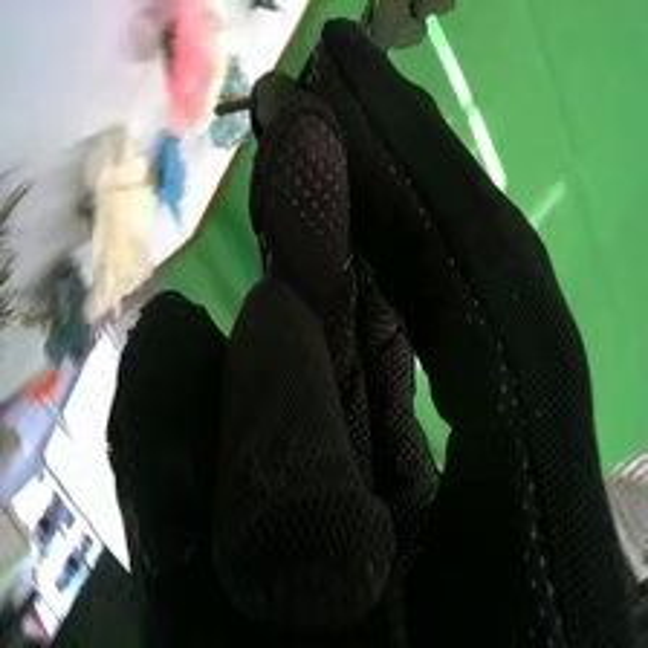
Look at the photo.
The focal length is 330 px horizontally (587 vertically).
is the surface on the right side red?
No, it's green.
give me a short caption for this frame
Black mesh-textured gloved fingers pinch a small stemmed item over a bright green surface.
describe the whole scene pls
Dark gloved fingers fill the middle of the view, with a small greenish-brown item at their tips. Behind them is a bright green surface with shiny reflections. On the left is a blurry pale area with pink, cream and blue shapes.
Say the depth of the point at (120, 218). Report lengths in inches. A rough figure will do.
9 inches
